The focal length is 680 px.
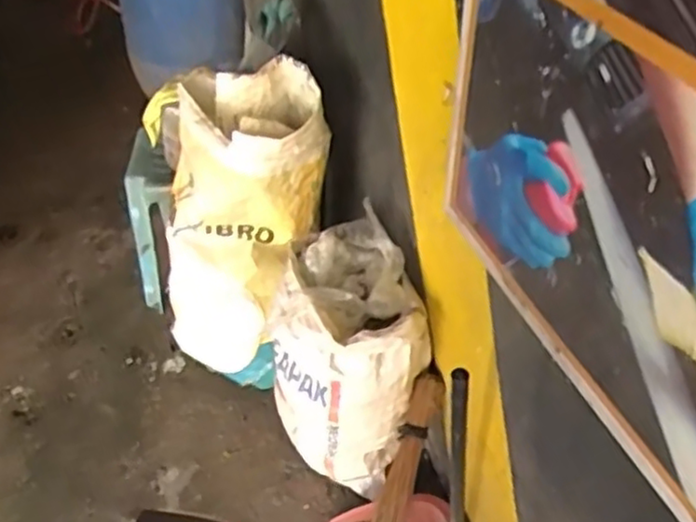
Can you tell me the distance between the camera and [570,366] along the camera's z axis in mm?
766

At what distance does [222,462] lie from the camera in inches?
66.23

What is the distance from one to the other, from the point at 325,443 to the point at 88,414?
2.348 feet

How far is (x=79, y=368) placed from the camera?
196.9cm

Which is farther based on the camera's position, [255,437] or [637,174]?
[255,437]

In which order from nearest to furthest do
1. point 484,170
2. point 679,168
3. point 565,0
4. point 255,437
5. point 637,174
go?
point 679,168, point 637,174, point 565,0, point 484,170, point 255,437

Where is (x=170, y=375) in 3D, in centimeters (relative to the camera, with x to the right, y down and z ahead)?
(-49.7, 32.4, 189.4)

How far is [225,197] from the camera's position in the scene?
152.6 cm

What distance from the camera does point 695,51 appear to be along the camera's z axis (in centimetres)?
53.2

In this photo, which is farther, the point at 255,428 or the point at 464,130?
the point at 255,428

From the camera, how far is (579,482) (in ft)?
3.055

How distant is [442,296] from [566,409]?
499mm

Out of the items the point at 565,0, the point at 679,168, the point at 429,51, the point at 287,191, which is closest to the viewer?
the point at 679,168

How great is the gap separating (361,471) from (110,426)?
27.46 inches

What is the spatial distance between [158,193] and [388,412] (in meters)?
0.868

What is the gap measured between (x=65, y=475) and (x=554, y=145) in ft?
4.761

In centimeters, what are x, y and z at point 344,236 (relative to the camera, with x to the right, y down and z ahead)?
(-0.8, -4.9, 151.3)

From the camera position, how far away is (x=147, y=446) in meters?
1.724

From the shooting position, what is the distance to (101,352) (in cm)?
201.5

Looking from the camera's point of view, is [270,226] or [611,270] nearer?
[611,270]

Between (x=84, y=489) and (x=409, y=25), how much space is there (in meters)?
1.291

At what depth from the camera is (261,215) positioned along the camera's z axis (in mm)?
1583

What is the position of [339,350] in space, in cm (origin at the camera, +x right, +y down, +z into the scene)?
(-1.6, 17.2, 129.0)
